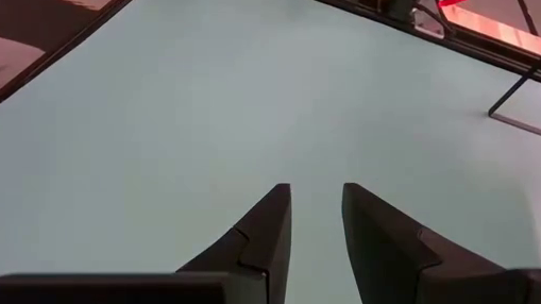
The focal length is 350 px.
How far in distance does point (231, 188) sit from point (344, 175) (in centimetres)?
12.2

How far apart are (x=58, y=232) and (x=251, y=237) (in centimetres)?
26.9

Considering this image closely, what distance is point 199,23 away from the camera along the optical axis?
18.61 inches

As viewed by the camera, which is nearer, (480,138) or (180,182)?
(180,182)

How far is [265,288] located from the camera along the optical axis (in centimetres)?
6.0

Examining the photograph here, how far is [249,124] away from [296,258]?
154 millimetres

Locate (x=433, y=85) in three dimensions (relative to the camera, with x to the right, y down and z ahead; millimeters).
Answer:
(239, -97, 490)

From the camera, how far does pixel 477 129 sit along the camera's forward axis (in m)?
0.452

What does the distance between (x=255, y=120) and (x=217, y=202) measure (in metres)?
0.111

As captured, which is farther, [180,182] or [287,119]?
[287,119]

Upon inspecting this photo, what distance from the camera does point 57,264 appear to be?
0.881ft

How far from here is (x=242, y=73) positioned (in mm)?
431

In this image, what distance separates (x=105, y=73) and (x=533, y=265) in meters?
0.498

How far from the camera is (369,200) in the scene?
0.089m

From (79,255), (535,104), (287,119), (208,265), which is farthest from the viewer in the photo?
(535,104)

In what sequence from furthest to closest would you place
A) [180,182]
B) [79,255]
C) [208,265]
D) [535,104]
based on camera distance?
[535,104] → [180,182] → [79,255] → [208,265]

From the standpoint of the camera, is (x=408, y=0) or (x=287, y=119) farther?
(x=408, y=0)

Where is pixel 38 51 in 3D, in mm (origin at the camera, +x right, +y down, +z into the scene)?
(-253, -110, 390)

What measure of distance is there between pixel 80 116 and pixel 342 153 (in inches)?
10.71

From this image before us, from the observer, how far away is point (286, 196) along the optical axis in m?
0.097

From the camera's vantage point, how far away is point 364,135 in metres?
0.408

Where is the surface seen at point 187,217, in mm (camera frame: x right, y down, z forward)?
(-72, 57, 308)

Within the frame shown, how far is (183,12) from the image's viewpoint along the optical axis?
0.480 m
